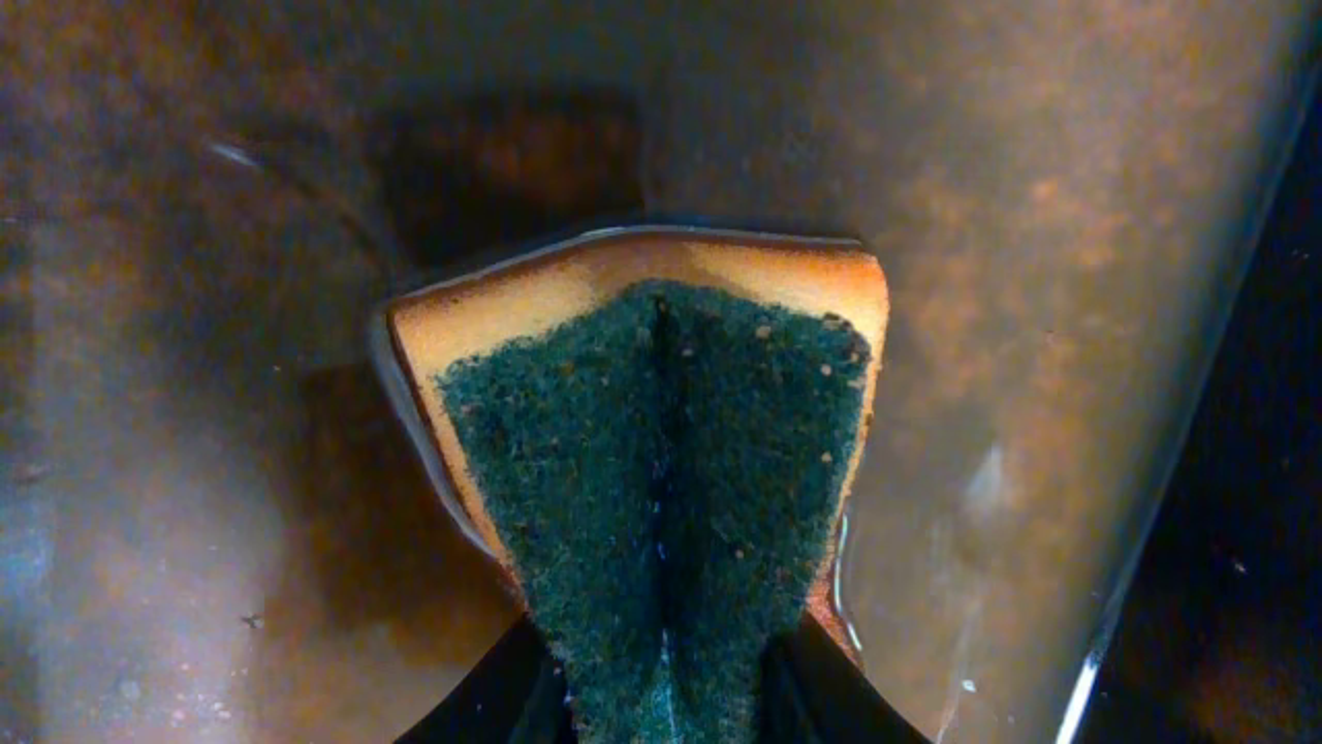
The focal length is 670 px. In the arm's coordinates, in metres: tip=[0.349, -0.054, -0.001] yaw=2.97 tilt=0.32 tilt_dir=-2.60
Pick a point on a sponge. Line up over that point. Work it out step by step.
Sponge: pixel (662, 447)
Spot straight below the gripper: (660, 611)
Offset right in the image ≈ -0.002 m
Offset up in the image ≈ 0.029 m
Image right, in the arm's axes = (cos(yaw), sin(yaw)) = (cos(2.97), sin(2.97)) = (-0.985, 0.171)
Image up, in the arm's axes = (-sin(yaw), cos(yaw)) = (-0.171, -0.985)
Move = offset right · image right + offset up · image up = -0.002 · (-0.985, 0.171) + 0.029 · (-0.171, -0.985) = (-0.003, -0.029) m
Target = tip + move = (0.349, -0.054) + (-0.003, -0.029) = (0.346, -0.083) m
Distance to move = √((-0.003)² + (-0.029)²) = 0.029 m
Lined up before moving (within 0.02 m)? 0.029 ≥ 0.02, so no
